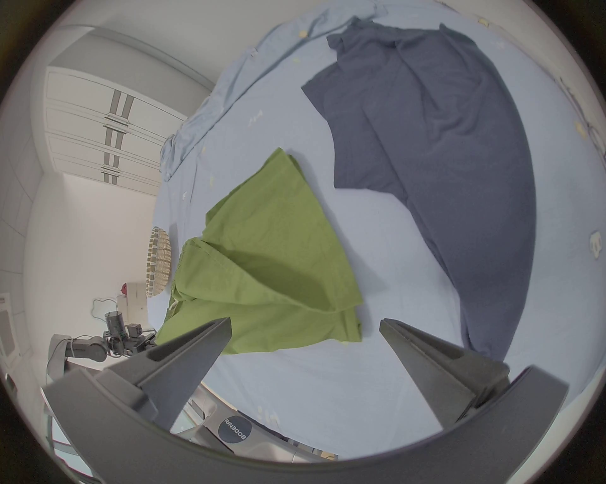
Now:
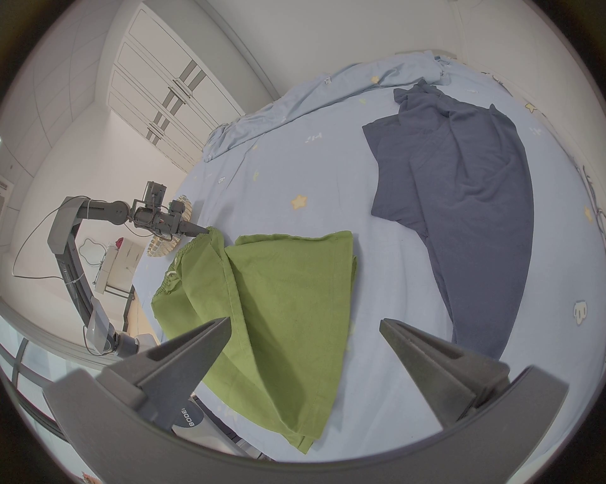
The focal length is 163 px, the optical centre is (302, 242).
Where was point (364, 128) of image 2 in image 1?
[303, 88]
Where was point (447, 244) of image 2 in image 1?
[433, 202]
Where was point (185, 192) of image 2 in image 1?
[157, 222]
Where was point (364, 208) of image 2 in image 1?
[326, 182]
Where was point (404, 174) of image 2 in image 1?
[361, 127]
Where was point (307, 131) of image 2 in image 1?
[248, 113]
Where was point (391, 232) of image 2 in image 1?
[363, 203]
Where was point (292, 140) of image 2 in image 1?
[235, 129]
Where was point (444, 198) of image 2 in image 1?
[417, 144]
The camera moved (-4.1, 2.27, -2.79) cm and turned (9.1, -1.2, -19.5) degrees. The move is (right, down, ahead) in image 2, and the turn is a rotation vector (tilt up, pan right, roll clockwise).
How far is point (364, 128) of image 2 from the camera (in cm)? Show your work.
Match in image 1: (303, 88)
Lens distortion: too large to triangulate
Estimated depth ~ 32.7 cm
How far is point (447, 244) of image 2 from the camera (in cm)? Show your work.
Match in image 1: (433, 202)
Lens distortion: too large to triangulate
Estimated depth ~ 14.6 cm
